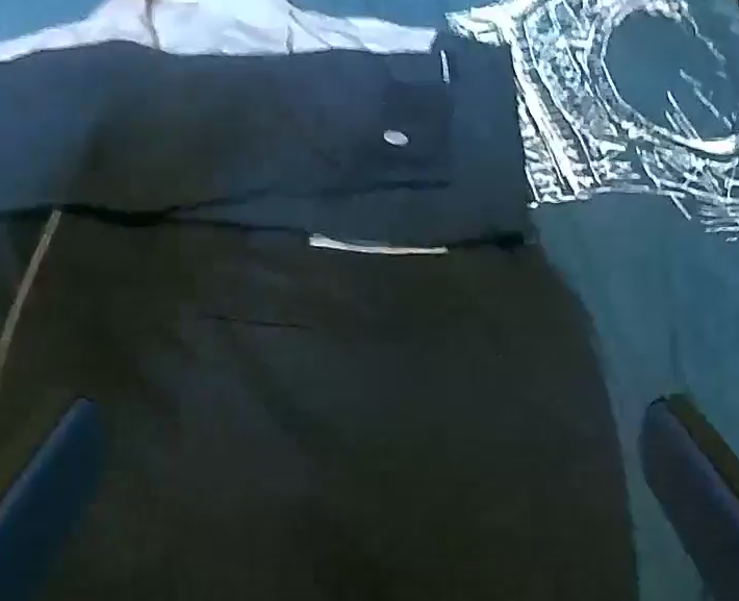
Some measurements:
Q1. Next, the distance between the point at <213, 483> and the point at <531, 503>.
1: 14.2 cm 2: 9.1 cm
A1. 1

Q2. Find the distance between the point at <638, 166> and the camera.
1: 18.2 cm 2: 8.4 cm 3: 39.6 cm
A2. 3

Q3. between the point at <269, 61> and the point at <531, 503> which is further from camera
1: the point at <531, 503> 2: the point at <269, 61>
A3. 2

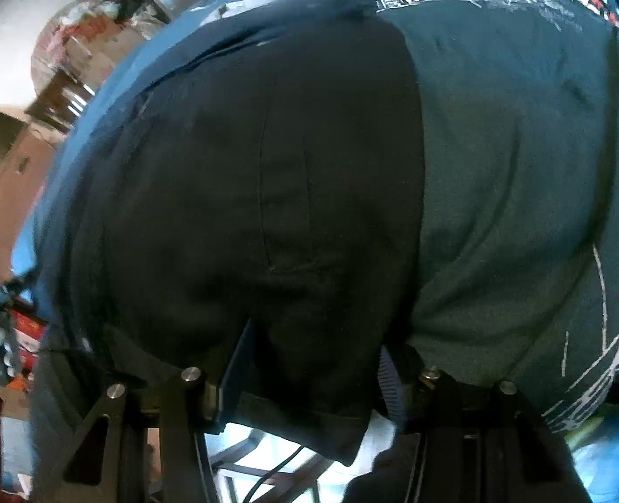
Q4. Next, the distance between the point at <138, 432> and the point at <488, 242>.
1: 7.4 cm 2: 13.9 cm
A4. 2

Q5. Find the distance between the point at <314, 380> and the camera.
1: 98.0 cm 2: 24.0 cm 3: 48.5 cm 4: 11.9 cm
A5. 4

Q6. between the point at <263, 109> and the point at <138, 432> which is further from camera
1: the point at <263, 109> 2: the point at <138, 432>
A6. 1

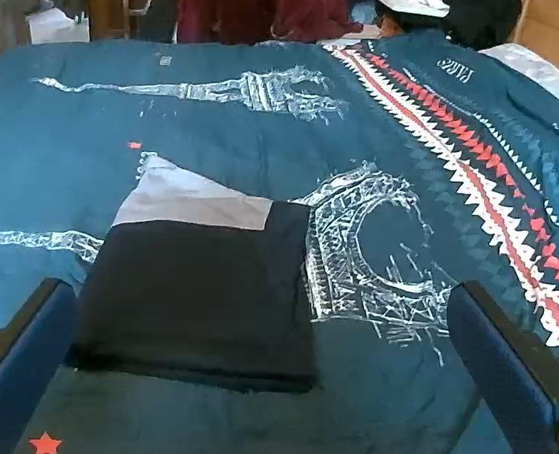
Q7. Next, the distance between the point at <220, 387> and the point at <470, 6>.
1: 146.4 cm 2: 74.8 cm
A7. 1

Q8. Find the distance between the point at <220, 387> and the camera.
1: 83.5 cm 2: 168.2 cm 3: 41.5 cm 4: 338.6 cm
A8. 3

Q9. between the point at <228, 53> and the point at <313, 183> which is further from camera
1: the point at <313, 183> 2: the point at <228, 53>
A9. 2

